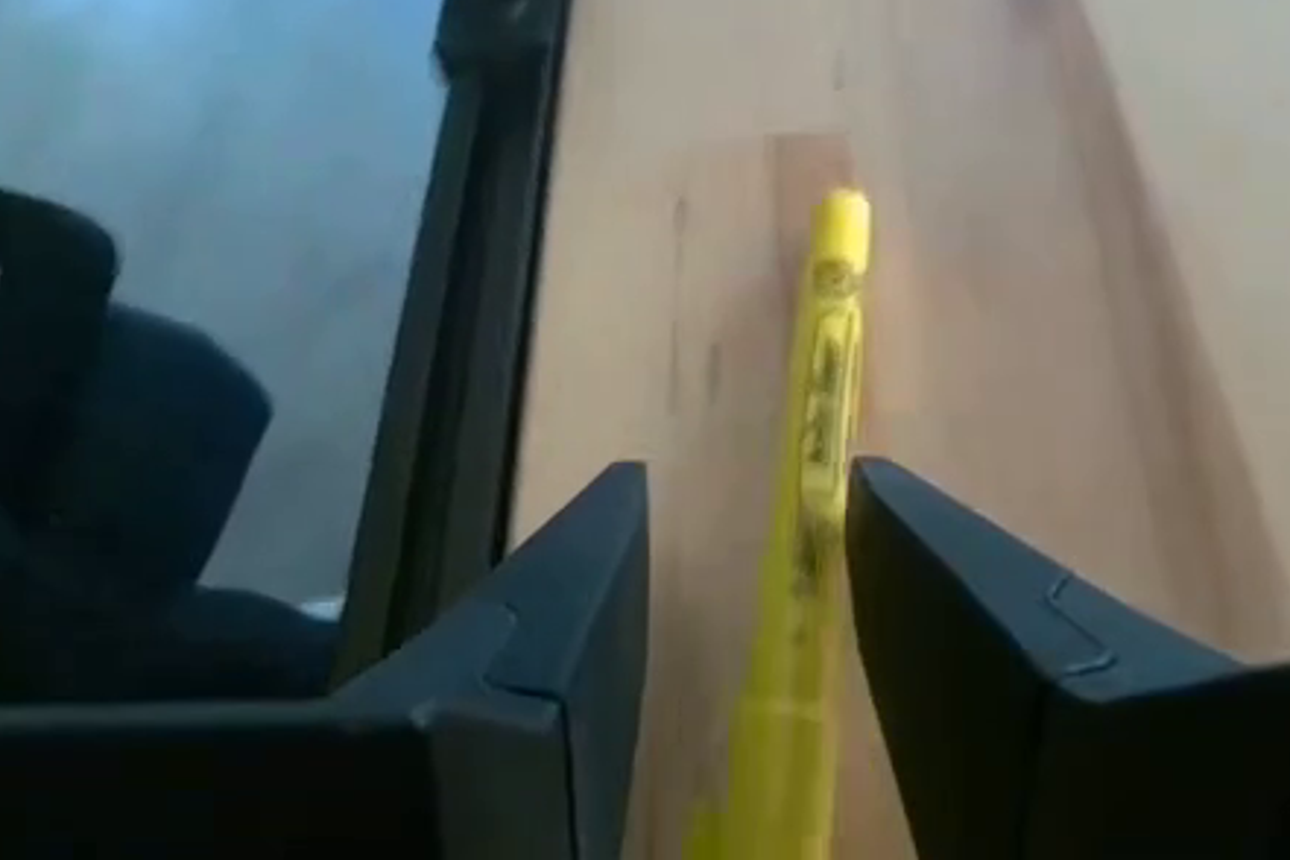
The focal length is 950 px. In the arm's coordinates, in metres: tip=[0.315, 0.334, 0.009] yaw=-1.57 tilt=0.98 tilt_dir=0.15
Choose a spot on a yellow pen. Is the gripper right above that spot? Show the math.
Yellow pen: pixel (817, 451)
Where the gripper would land: (756, 536)
Error right in the image ≈ 0.008 m
Error up in the image ≈ 0.009 m
Image right, in the arm's axes = (cos(yaw), sin(yaw)) = (cos(-1.57), sin(-1.57)) = (0.001, -1.000)
Image up, in the arm's axes = (-sin(yaw), cos(yaw)) = (1.000, 0.001)
Move = error right × image right + error up × image up = 0.008 × (0.001, -1.000) + 0.009 × (1.000, 0.001) = (0.009, -0.008) m
Target = tip + move = (0.315, 0.334) + (0.009, -0.008) = (0.324, 0.326) m
Length of the move = √(0.009² + (-0.008)²) = 0.012 m
Lined up (within 0.02 m)? 0.012 < 0.02, so yes
